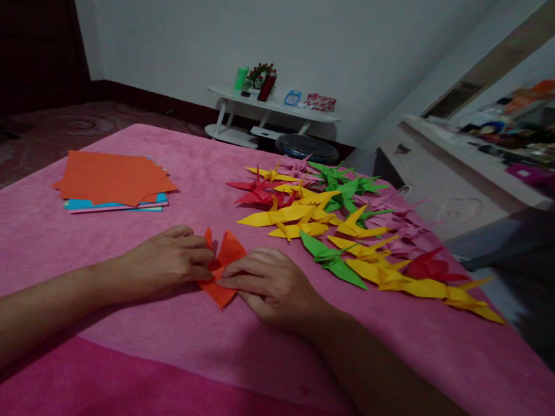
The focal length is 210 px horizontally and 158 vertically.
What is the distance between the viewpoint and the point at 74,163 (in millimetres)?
311

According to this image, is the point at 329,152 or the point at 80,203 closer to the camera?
the point at 80,203

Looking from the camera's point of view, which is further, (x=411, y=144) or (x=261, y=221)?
(x=411, y=144)

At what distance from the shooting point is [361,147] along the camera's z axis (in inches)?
83.32

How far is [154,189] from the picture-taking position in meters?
0.35

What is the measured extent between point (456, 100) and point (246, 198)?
1.35m

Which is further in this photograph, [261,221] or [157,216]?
[261,221]

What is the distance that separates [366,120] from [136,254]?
2.17 m

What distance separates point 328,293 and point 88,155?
1.744 ft

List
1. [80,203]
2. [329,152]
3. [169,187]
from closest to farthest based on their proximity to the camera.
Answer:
[80,203] → [169,187] → [329,152]

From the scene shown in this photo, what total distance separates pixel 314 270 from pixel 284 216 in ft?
0.40

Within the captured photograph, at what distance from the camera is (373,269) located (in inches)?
15.29

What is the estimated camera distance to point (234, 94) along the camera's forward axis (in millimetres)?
1518

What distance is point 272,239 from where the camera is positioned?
0.37m

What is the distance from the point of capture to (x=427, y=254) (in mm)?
445

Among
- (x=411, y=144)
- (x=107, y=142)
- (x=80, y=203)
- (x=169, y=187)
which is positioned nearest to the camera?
(x=80, y=203)

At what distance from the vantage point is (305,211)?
1.360 ft

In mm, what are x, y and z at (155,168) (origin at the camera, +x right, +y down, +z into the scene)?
(-248, -110, 396)

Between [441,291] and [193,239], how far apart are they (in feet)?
1.29

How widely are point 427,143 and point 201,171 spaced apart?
0.89 meters

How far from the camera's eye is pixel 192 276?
0.653 feet

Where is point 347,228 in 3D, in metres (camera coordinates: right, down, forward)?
(0.118, 0.050, 0.452)

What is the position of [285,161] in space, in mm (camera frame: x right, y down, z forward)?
(15, -175, 648)
